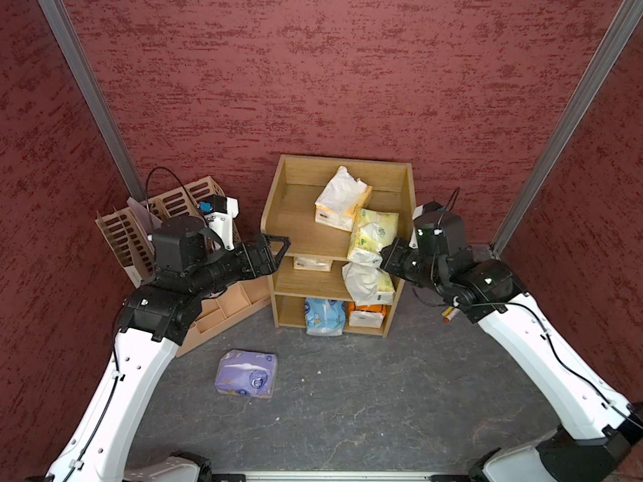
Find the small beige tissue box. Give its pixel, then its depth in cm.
(300, 264), 91.8 cm
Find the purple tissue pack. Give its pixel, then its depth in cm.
(250, 373), 86.3 cm
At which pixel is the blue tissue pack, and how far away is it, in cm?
(323, 317), 96.9 cm
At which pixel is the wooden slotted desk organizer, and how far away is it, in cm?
(215, 308), 98.2 cm
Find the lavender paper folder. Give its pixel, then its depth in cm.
(148, 221), 95.0 cm
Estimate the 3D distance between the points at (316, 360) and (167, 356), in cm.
55.8
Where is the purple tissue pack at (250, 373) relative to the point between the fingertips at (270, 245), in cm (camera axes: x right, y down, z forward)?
-7.5, 29.6, 20.0
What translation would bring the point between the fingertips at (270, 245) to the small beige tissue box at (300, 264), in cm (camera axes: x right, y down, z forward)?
4.7, 2.6, 25.6
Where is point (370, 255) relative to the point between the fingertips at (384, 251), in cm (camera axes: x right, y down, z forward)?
-2.8, 0.7, -0.2
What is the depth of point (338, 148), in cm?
98.0
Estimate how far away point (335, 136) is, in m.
0.953
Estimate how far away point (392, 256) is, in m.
0.618
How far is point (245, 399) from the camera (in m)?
0.885
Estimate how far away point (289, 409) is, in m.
0.875
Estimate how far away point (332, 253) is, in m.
0.774
